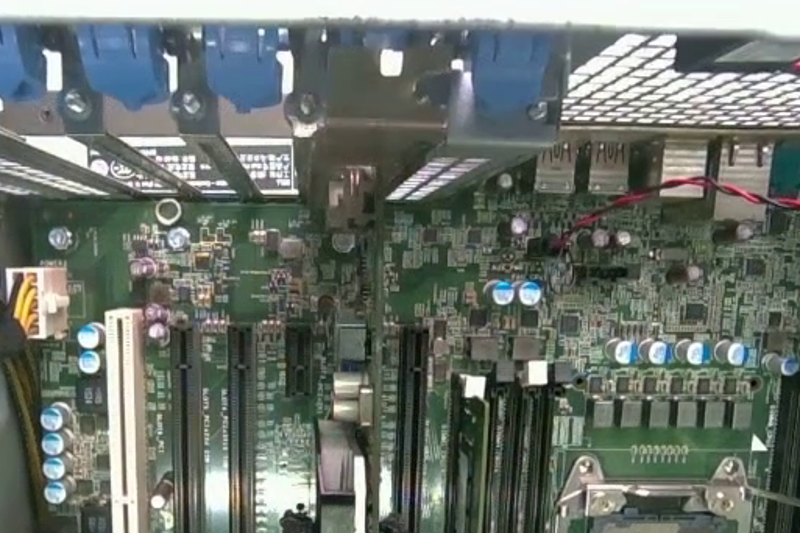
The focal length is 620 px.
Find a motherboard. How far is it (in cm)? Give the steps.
Position in the image: (554, 388)
Edges: (44, 411), (777, 424)
Size in the image = sqrt((777 - 44)^2 + (424 - 411)^2) = 733 px
True size: about 27.1 cm
Depth = focal length * true size / size in the image = 620 * 27.1 / 733 = 22.9 cm
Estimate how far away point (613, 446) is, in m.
0.228
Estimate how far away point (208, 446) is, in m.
0.225
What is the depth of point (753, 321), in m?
0.223
